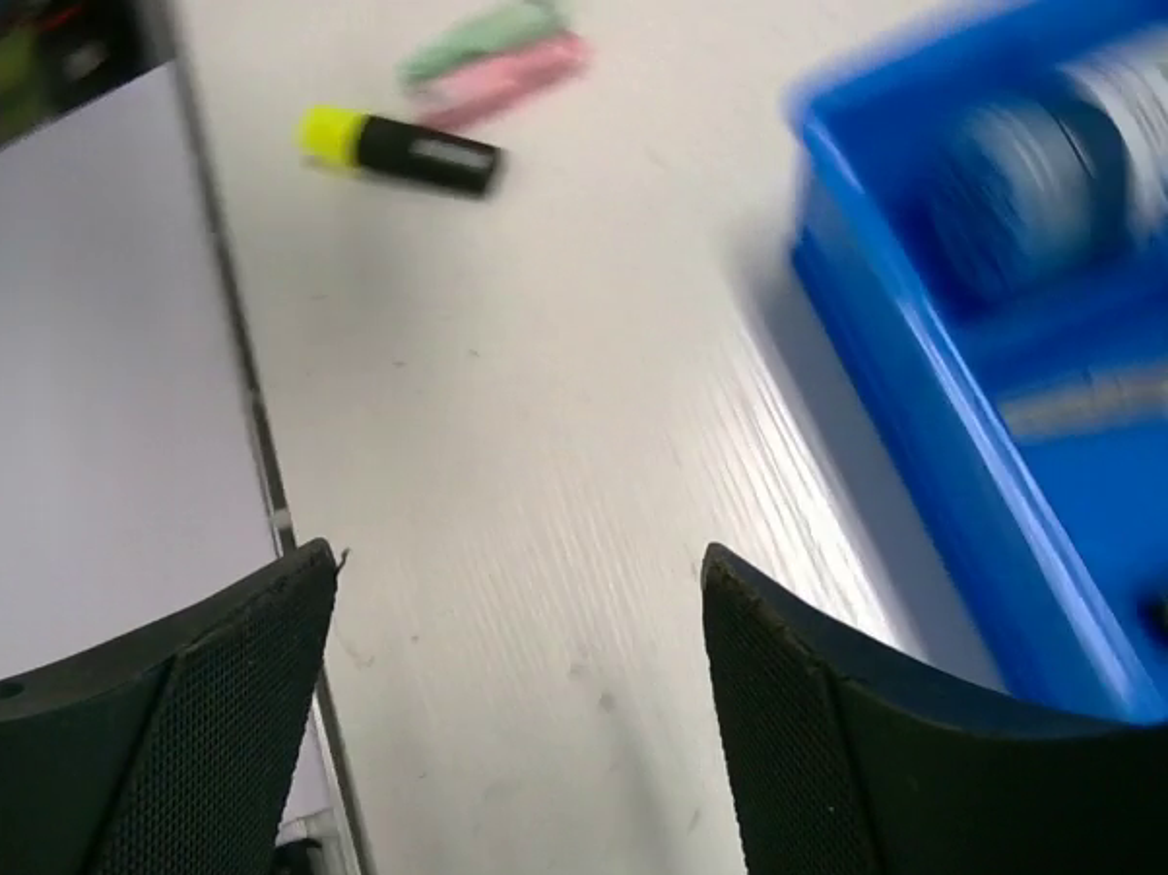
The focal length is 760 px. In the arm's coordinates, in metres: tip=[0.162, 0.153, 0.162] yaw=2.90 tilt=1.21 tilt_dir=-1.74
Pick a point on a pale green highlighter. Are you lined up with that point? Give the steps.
Pale green highlighter: at (472, 43)
Where the gripper would land if lowered straight down: (597, 640)
Gap right in the picture: about -0.055 m
Gap up in the picture: about 0.283 m
Picture right, in the arm's axes = (cos(yaw), sin(yaw)) = (cos(2.90), sin(2.90)) = (-0.971, 0.239)
Picture up, in the arm's axes = (-sin(yaw), cos(yaw)) = (-0.239, -0.971)
Move = gap right * picture right + gap up * picture up = -0.055 * (-0.971, 0.239) + 0.283 * (-0.239, -0.971) = (-0.014, -0.288) m
Goal = tip + move = (0.162, 0.153) + (-0.014, -0.288) = (0.148, -0.135) m
Length of the move = sqrt((-0.014)^2 + (-0.288)^2) = 0.288 m
Lined up (within 0.02 m)? 0.288 >= 0.02, so no
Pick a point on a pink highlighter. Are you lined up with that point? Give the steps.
Pink highlighter: at (466, 96)
Where the gripper would land if lowered straight down: (597, 640)
Gap right in the picture: about -0.059 m
Gap up in the picture: about 0.255 m
Picture right, in the arm's axes = (cos(yaw), sin(yaw)) = (cos(2.90), sin(2.90)) = (-0.971, 0.239)
Picture up, in the arm's axes = (-sin(yaw), cos(yaw)) = (-0.239, -0.971)
Move = gap right * picture right + gap up * picture up = -0.059 * (-0.971, 0.239) + 0.255 * (-0.239, -0.971) = (-0.004, -0.262) m
Goal = tip + move = (0.162, 0.153) + (-0.004, -0.262) = (0.158, -0.109) m
Length of the move = sqrt((-0.004)^2 + (-0.262)^2) = 0.262 m
Lined up (within 0.02 m)? 0.262 >= 0.02, so no
